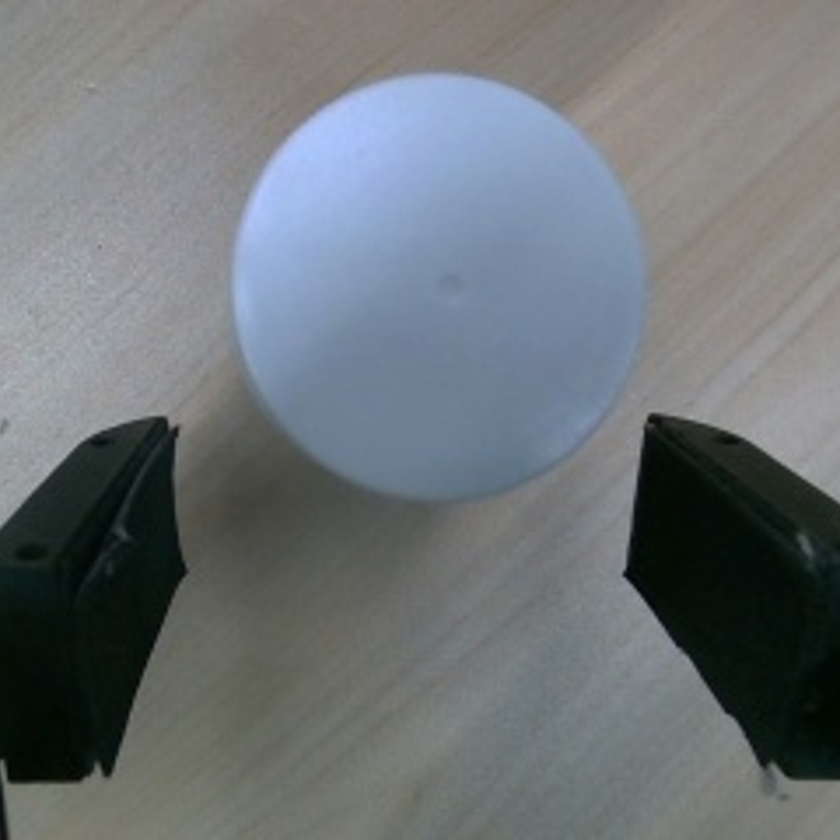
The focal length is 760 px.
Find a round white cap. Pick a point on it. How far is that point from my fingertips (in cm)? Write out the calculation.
Where the fingertips would meet: pixel (397, 470), depth ≈ 11.4 cm
Round white cap: pixel (442, 267), depth ≈ 7.1 cm
Forward = object depth - fingertip depth = 7.1 - 11.4 = -4.3 cm
Right of the fingertips ≈ 0.1 cm
Down from the fingertips ≈ -2.2 cm
Total distance = sqrt(forward^2 + right^2 + down^2) = sqrt((-4.3)^2 + 0.1^2 + (-2.2)^2) = 4.8 cm
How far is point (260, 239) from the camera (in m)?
0.069
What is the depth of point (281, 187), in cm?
7.0
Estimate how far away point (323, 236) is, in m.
0.070
